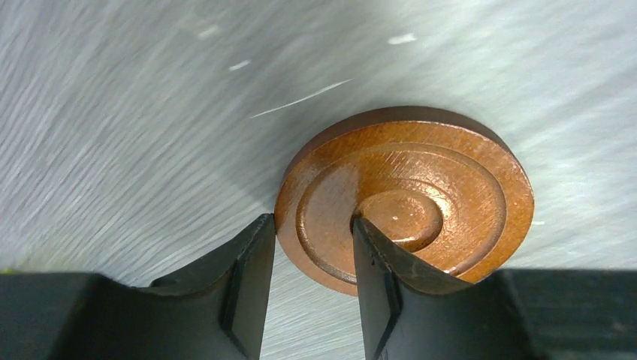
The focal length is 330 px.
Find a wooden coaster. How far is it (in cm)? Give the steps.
Pixel: (410, 166)
Endpoints: (275, 212), (529, 183)
Apparent size = √((529 - 275)² + (212 - 183)²) = 256 px
Physical size ≈ 10.4 cm
Distance = focal length × physical size / apparent size = 330 × 10.4 / 256 = 13.4 cm
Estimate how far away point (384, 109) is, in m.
0.119
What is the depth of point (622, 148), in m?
0.121
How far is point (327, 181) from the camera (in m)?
0.134
